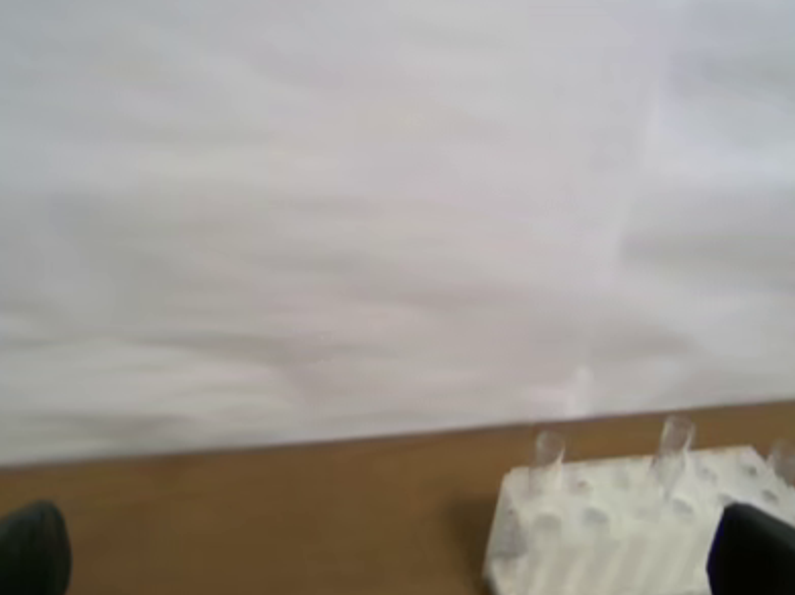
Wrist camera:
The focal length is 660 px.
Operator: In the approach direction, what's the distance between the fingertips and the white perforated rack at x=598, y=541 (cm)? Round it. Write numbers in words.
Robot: Twenty centimetres
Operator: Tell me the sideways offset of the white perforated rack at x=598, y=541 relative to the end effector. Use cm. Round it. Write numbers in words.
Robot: Eleven centimetres right
